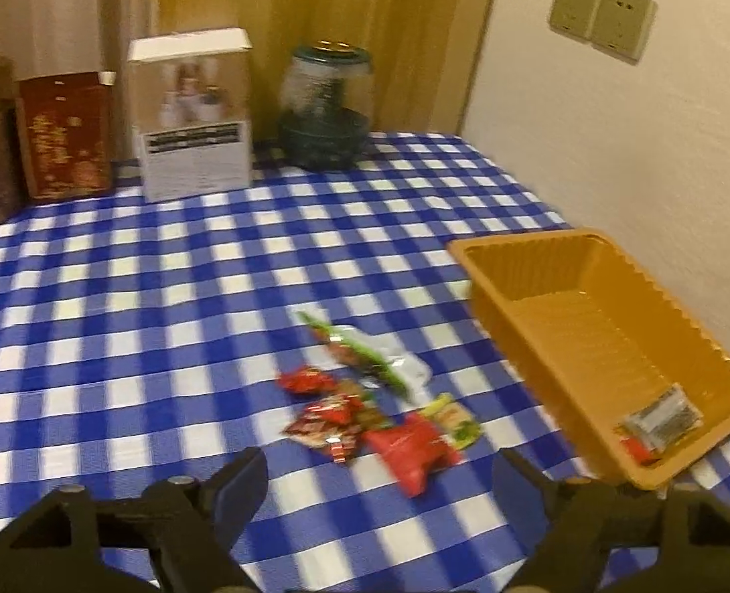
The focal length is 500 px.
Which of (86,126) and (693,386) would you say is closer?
(693,386)

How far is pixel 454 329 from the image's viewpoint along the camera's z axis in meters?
0.450

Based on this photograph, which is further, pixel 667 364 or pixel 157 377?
pixel 667 364

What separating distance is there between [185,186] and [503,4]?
0.551m

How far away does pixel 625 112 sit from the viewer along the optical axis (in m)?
0.522

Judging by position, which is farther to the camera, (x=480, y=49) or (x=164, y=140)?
(x=480, y=49)

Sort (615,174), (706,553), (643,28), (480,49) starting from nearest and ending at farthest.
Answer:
(706,553) → (643,28) → (615,174) → (480,49)

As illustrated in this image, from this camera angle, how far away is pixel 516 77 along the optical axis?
0.687 metres

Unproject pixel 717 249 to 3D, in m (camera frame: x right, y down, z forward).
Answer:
(0.378, -0.058, 0.439)

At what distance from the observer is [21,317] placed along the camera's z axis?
38.5cm

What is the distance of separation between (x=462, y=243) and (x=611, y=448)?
225mm

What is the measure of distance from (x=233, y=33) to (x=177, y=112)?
0.388 feet

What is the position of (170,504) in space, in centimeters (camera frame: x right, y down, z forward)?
(-3.8, 4.0, 8.5)

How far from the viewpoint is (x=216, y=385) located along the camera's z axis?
0.368 m

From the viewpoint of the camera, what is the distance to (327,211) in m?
0.581

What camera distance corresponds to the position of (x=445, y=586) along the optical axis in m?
0.263

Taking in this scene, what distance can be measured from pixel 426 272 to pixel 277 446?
9.99 inches

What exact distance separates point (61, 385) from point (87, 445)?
65 mm

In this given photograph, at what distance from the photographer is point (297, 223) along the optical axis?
0.552 m

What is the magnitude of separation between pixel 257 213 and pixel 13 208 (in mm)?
316

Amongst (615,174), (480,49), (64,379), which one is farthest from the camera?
(480,49)

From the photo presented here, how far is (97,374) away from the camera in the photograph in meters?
0.356

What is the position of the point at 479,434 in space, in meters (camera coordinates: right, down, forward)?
(0.085, 0.103, 0.357)
